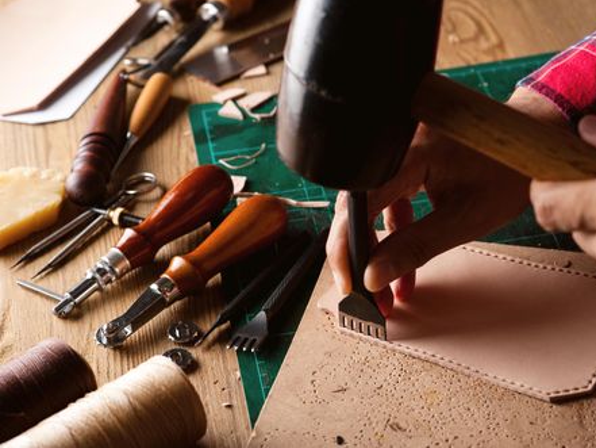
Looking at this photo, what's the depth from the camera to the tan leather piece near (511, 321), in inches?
31.2 in
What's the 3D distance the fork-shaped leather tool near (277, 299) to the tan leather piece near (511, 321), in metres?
0.132 m
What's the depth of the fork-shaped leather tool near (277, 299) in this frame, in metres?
0.805 m
